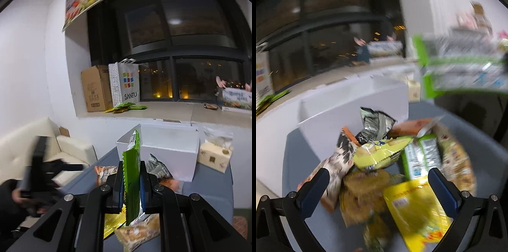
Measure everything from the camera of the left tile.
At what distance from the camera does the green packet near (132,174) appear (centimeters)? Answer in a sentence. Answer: The depth is 8.8 centimeters.
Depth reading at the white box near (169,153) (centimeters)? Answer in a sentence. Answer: The white box near (169,153) sits about 33.3 centimeters away.
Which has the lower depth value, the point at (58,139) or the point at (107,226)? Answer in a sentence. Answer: That would be the point at (107,226).
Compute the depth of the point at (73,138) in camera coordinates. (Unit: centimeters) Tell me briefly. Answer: 118.1 centimeters from the camera.
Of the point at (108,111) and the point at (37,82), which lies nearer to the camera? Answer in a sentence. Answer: That's the point at (108,111).
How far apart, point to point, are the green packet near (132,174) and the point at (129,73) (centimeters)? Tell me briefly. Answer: Around 105.7 centimeters, point to point.
